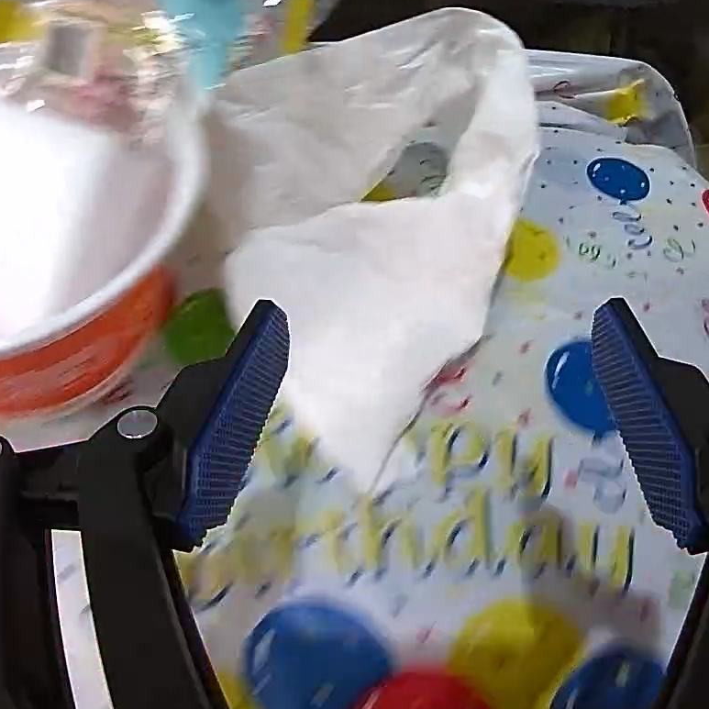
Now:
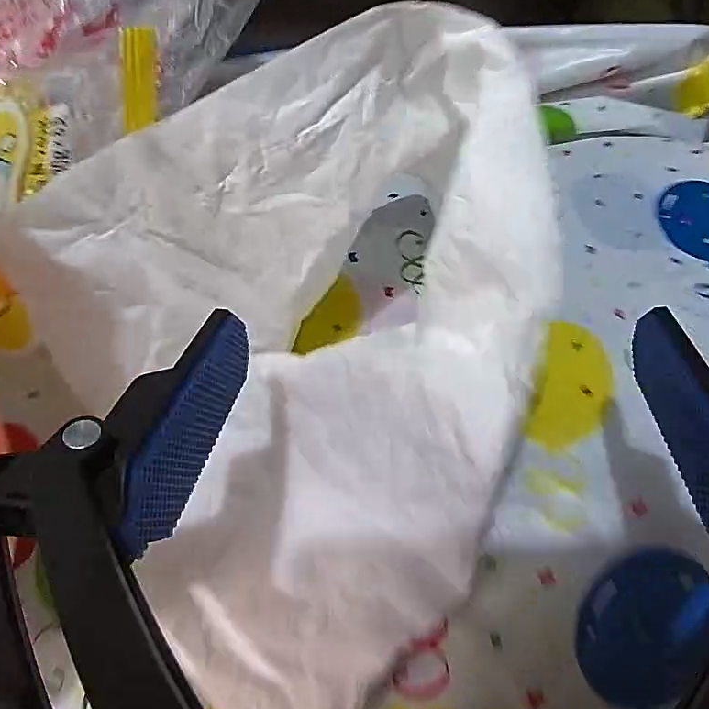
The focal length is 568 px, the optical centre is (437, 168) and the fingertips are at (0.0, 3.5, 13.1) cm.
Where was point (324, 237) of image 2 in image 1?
[400, 131]
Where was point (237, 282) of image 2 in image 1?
[339, 155]
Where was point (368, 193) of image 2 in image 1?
[427, 110]
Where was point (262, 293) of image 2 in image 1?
[353, 164]
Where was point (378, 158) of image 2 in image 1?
[434, 92]
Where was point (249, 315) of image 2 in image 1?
[345, 176]
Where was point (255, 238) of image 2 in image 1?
[358, 127]
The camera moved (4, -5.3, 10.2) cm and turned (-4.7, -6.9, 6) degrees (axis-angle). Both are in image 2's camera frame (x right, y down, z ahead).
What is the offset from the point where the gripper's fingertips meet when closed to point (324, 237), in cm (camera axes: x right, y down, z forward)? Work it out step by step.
Match in image 1: (400, 131)
Lens distortion: small
Corrected for the turn = (400, 131) rotated by (4.7, 6.9, -6) degrees = (462, 84)
Parallax in y = 84 − 237 = -153 px
Pixels from centre = 84 − 168 = -84 px
Depth = (focal length × move down − pixels from centre × move ahead) ÷ parallax = (568 × (-5.3) − (-84) × 10.2) ÷ (-153) = (-3010.4 − (-856.8)) ÷ (-153) = -2153.6 ÷ (-153) = 14.1 cm
Right of the camera = (x − centre x) × depth ÷ focal length = (324 − 437) × 14.1 ÷ 568 = -2.8 cm
Down from the camera = (y − centre y) × depth ÷ focal length = (237 − 168) × 14.1 ÷ 568 = 1.7 cm
From the fingertips = (right, down, depth) − fingertips = (-2.8, 1.7, 14.1) − (0.0, 3.5, 13.1) = (-2.8, -1.8, 1.0) cm
Between the fingers? no
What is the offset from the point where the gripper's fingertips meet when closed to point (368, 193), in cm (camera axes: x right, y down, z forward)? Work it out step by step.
Match in image 1: (427, 110)
Lens distortion: small
Corrected for the turn = (427, 110) rotated by (4.7, 6.9, -6) degrees = (487, 60)
Parallax in y = 60 − 193 = -133 px
Pixels from centre = 60 − 168 = -108 px
Depth = (focal length × move down − pixels from centre × move ahead) ÷ parallax = (568 × (-5.3) − (-108) × 10.2) ÷ (-133) = (-3010.4 − (-1101.6)) ÷ (-133) = -1908.8 ÷ (-133) = 14.4 cm
Right of the camera = (x − centre x) × depth ÷ focal length = (368 − 437) × 14.4 ÷ 568 = -1.7 cm
Down from the camera = (y − centre y) × depth ÷ focal length = (193 − 168) × 14.4 ÷ 568 = 0.6 cm
From the fingertips = (right, down, depth) − fingertips = (-1.7, 0.6, 14.4) − (0.0, 3.5, 13.1) = (-1.7, -2.9, 1.3) cm
Between the fingers? no
